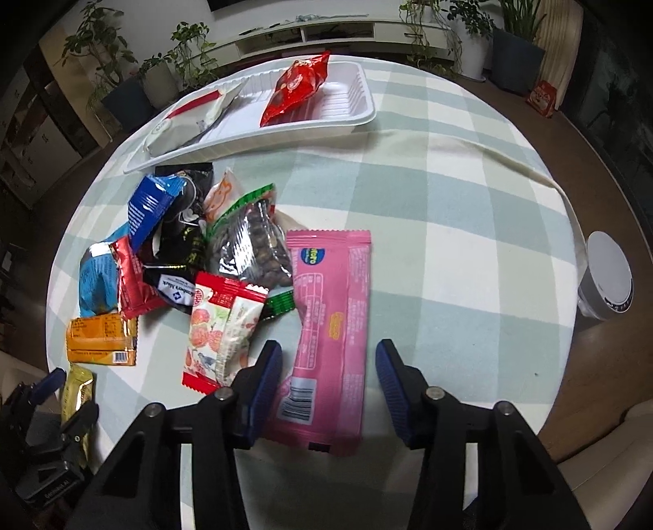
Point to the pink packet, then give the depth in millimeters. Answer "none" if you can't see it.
[330, 322], 129 millimeters
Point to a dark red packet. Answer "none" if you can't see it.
[130, 281]
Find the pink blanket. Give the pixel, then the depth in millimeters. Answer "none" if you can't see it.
none
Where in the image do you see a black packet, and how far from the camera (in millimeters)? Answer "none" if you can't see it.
[179, 253], 137 millimeters
